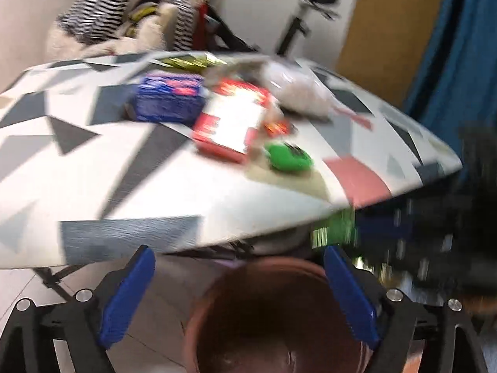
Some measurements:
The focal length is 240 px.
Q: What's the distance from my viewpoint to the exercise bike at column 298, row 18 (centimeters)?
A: Around 92.5 centimeters
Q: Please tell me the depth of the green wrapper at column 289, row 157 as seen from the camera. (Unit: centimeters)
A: Around 23.0 centimeters
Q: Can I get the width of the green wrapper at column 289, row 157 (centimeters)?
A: Around 2.8 centimeters
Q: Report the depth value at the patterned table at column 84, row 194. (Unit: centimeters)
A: Around 17.9 centimeters
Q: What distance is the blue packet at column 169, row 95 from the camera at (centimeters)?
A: Around 25.8 centimeters
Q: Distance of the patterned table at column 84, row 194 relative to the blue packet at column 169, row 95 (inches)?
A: Around 5.7 inches
